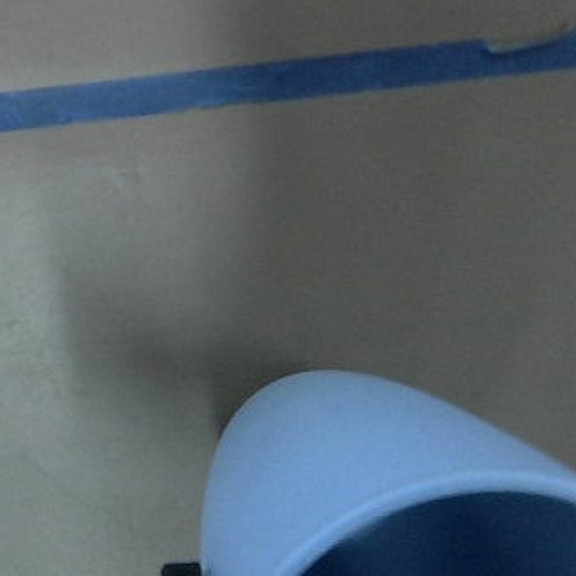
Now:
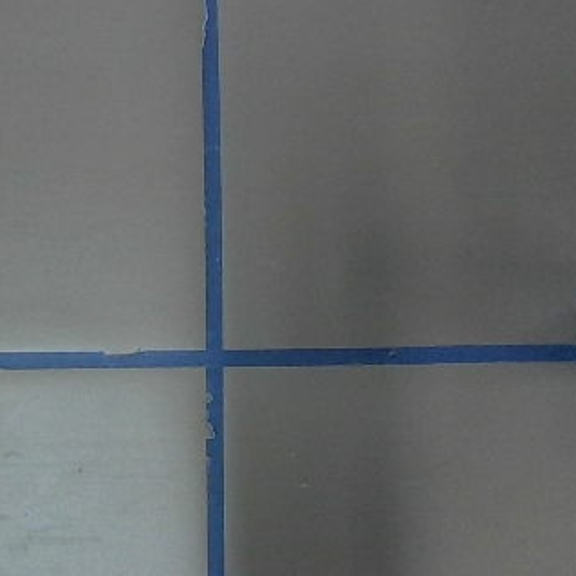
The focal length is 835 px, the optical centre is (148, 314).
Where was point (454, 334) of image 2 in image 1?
out of view
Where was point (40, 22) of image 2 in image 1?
out of view
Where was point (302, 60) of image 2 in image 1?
out of view
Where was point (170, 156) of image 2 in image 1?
out of view
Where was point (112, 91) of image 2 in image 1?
out of view
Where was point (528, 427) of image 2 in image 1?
out of view
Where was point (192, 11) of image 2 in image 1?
out of view
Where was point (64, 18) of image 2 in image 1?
out of view
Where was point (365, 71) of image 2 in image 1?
out of view
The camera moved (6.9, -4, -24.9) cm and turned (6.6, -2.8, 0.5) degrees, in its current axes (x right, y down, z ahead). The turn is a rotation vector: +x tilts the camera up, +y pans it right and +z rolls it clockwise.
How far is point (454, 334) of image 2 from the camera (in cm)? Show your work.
In image 1: out of view, so can't triangulate
Depth by eye ≈ 47.7 cm
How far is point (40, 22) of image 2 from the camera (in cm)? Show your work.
In image 1: out of view, so can't triangulate
Depth by eye ≈ 48.5 cm
